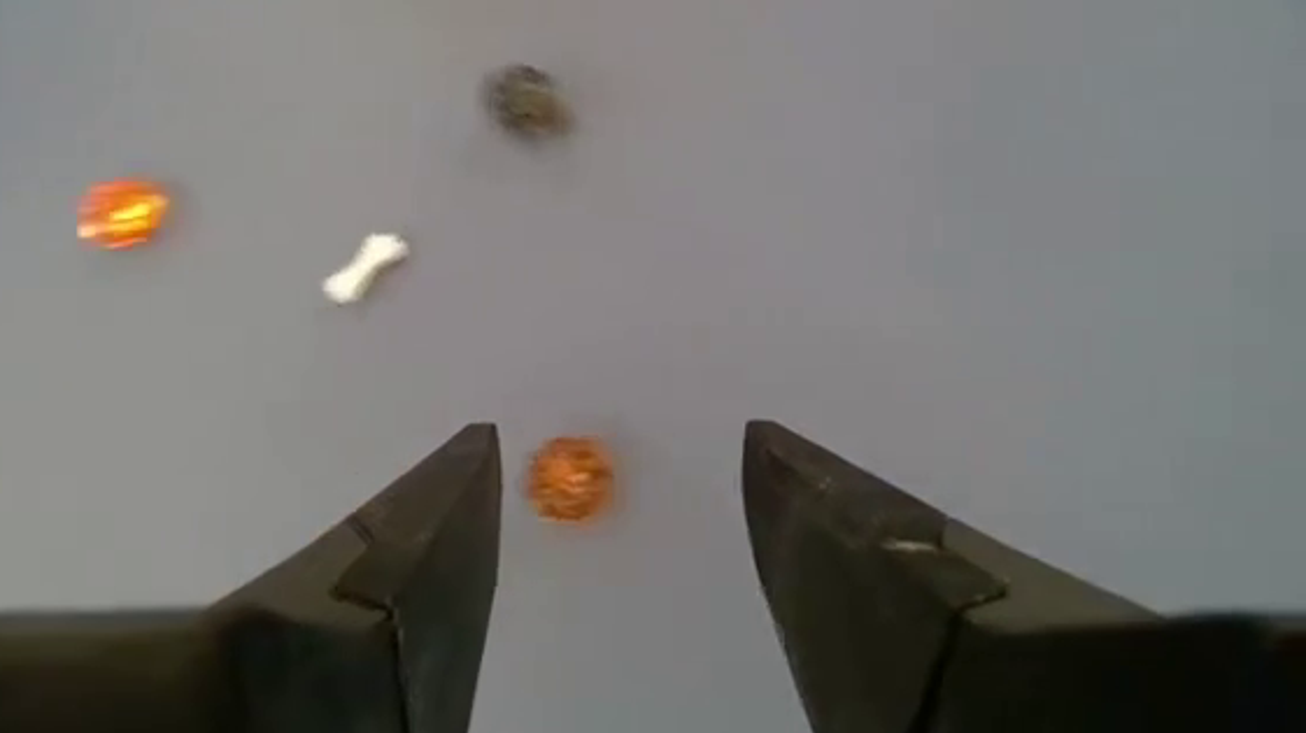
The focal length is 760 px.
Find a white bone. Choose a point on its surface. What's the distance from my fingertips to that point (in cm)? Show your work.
Where the fingertips would meet: at (631, 455), depth ≈ 10.9 cm
White bone: at (382, 252), depth ≈ 23.4 cm
Forward = object depth − fingertip depth = 23.4 − 10.9 = 12.5 cm
Right of the fingertips ≈ -6.5 cm
Down from the fingertips ≈ -4.2 cm
Straight-line distance = √(forward² + right² + down²) = √(12.5² + (-6.5)² + (-4.2)²) = 14.7 cm
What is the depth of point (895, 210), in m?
0.20
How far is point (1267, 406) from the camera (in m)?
0.17
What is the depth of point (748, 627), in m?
0.19
